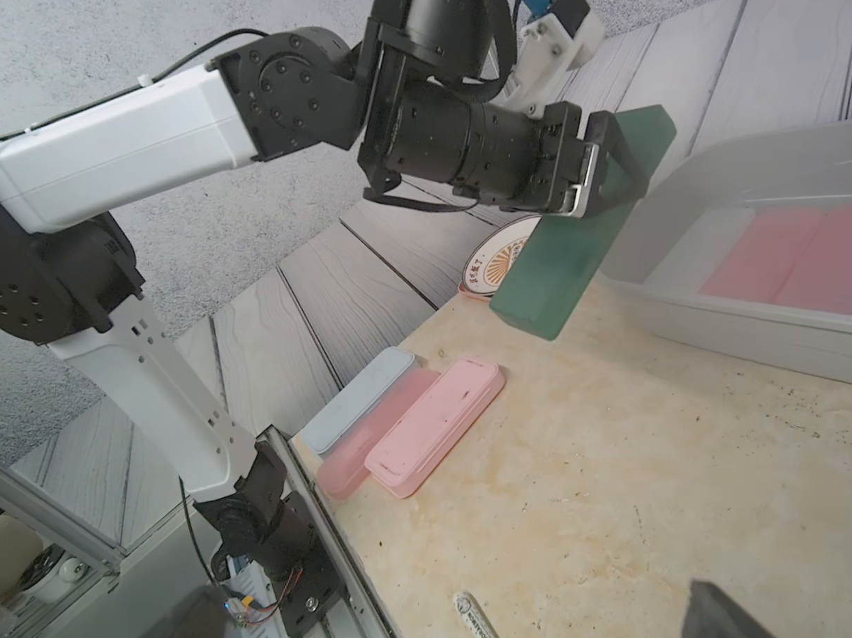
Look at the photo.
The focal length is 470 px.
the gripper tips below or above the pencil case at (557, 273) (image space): below
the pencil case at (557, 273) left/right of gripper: right
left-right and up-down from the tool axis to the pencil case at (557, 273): right: 0.080 m; down: 0.052 m
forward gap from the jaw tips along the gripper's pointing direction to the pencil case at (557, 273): 0.297 m
